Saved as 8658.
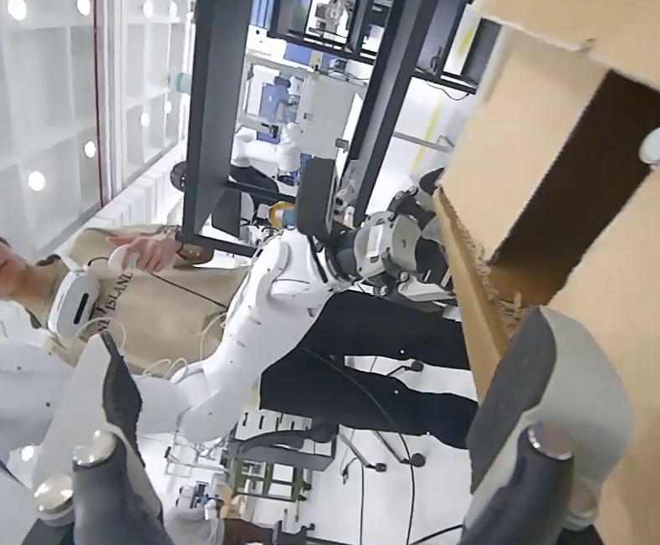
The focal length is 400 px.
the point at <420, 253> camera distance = 42.4 cm
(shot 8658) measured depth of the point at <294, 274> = 50.7 cm
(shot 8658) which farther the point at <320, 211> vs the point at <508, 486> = the point at <320, 211>
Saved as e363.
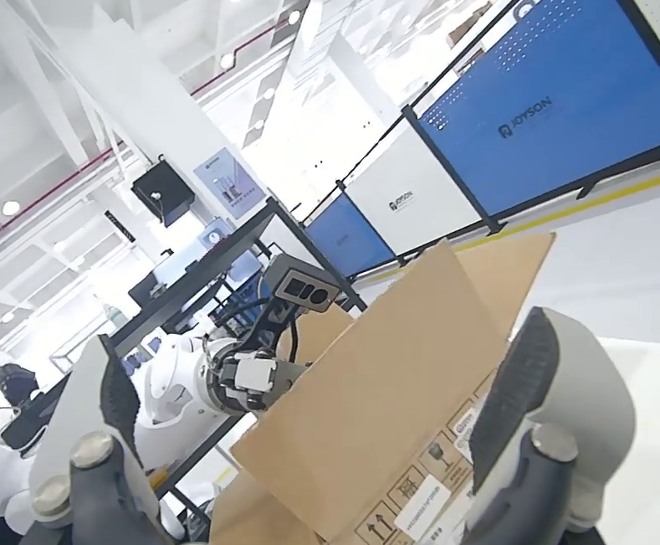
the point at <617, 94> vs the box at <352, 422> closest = the box at <352, 422>
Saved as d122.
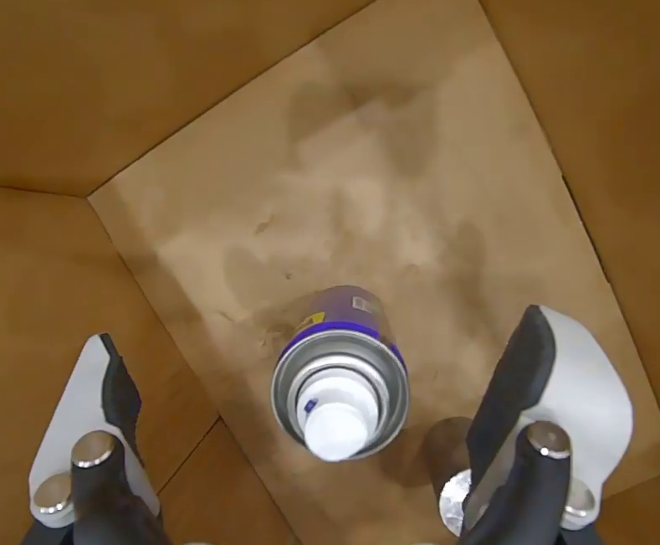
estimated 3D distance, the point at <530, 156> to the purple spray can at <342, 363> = 15.0 cm
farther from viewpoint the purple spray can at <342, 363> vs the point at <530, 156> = the point at <530, 156>
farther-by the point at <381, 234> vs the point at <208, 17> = 6.8 cm
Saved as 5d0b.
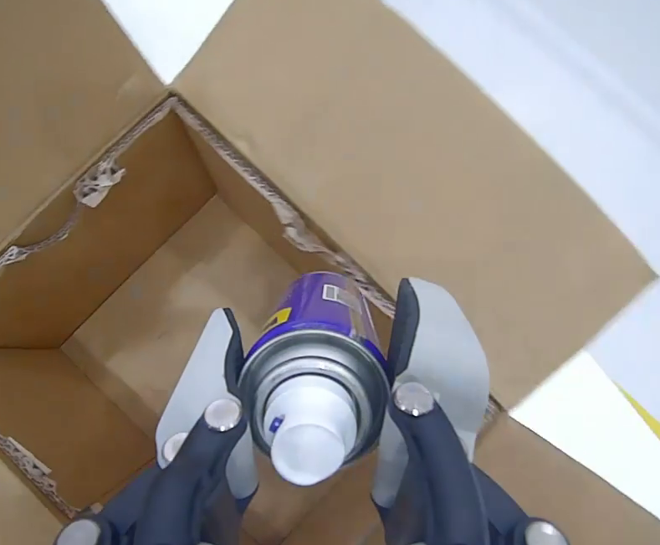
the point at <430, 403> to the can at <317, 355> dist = 3.0 cm
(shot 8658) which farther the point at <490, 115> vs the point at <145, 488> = the point at <490, 115>
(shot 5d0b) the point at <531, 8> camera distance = 128.1 cm
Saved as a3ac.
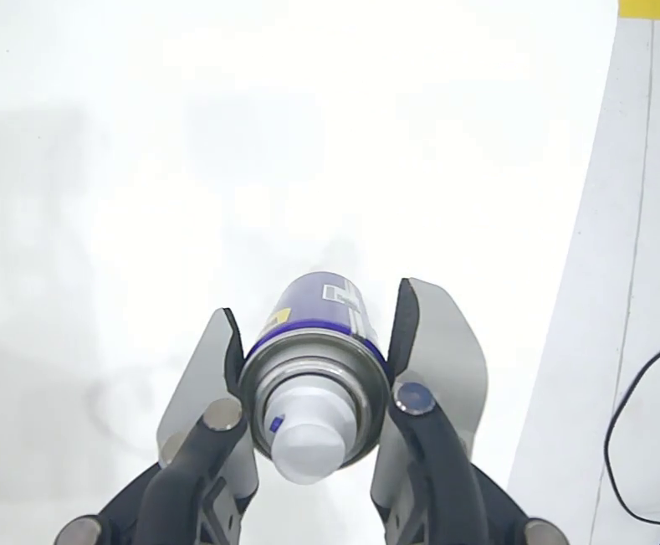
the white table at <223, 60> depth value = 19.7 cm
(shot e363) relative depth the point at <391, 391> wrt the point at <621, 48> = -161.6 cm
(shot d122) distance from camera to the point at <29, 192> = 18.5 cm
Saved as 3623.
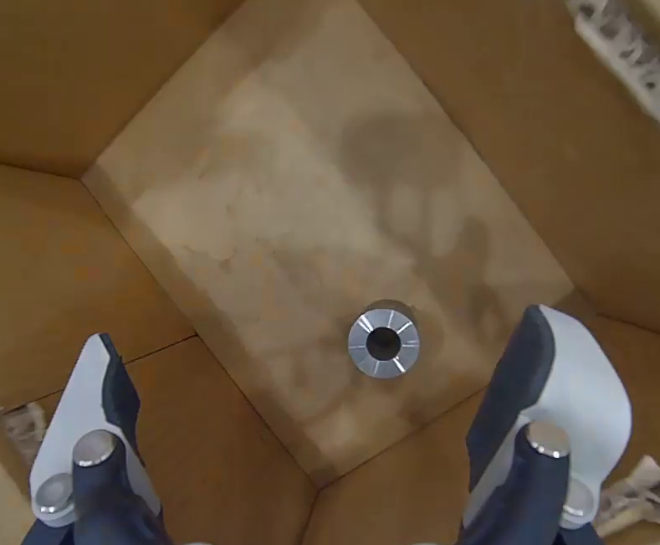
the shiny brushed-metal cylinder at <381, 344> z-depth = 21.8 cm
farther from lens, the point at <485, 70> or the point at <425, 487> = the point at <425, 487>
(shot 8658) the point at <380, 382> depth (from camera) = 95.1 cm
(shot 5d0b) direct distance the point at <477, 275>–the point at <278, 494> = 27.8 cm
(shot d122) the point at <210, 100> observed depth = 20.0 cm
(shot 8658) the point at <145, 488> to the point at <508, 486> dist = 6.8 cm
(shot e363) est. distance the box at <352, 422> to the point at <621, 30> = 244.8 cm
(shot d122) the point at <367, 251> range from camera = 21.2 cm
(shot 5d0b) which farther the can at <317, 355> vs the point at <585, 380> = the point at <585, 380>
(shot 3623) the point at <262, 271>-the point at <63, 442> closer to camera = the point at <63, 442>
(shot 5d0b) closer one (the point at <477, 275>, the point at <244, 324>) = the point at <477, 275>
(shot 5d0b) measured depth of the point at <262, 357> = 10.2 cm
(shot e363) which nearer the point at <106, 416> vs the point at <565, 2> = the point at <106, 416>
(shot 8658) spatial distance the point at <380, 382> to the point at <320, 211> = 67.6 cm
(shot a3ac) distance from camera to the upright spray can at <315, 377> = 9.7 cm
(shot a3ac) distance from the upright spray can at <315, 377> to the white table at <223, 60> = 16.8 cm
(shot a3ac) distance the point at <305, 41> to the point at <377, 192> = 8.0 cm
